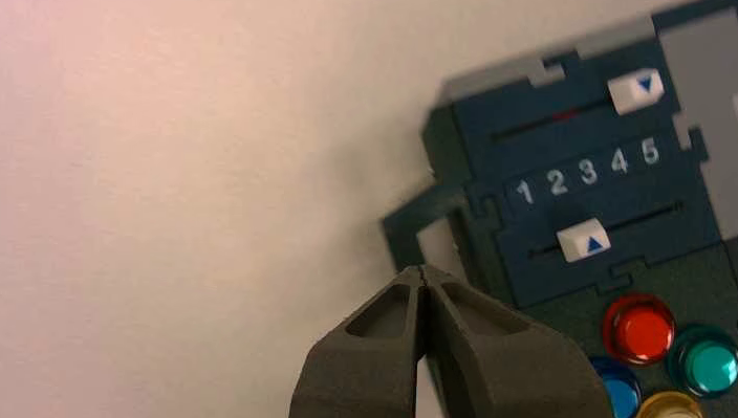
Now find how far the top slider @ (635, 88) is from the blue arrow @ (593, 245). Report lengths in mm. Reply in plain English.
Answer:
approx 68 mm
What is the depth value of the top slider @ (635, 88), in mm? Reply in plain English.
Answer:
The depth is 181 mm.
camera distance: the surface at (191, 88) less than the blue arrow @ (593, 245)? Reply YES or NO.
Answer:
NO
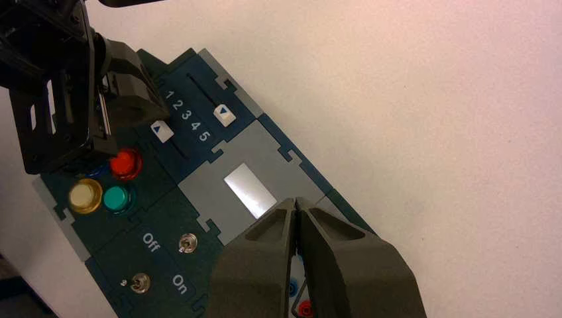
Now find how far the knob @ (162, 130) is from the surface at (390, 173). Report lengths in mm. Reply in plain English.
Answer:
approx 259 mm
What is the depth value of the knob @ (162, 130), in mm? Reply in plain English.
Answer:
The depth is 274 mm.
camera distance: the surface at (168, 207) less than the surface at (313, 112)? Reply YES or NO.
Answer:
YES
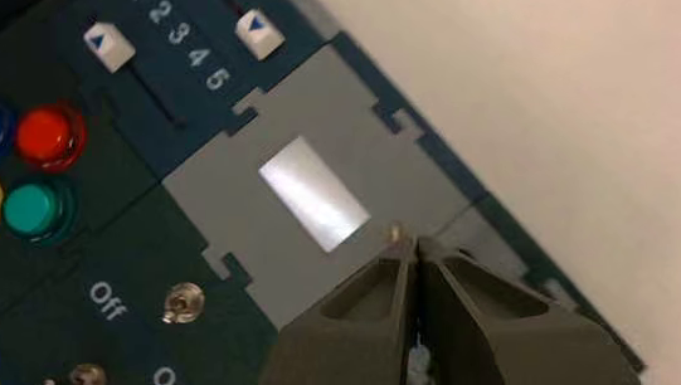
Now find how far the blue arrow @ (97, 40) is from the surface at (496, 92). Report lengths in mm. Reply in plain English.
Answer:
approx 215 mm
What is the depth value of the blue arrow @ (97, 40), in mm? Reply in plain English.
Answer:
The depth is 242 mm.
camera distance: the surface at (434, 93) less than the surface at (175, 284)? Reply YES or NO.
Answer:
NO
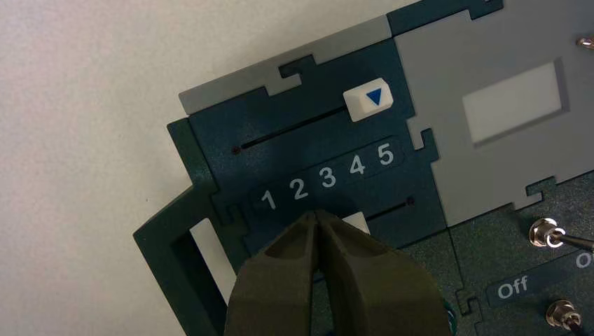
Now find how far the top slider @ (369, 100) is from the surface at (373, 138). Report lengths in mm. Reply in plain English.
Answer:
approx 24 mm
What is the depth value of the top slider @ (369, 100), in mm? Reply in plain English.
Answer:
The depth is 123 mm.
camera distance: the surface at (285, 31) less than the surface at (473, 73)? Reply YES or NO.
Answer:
NO
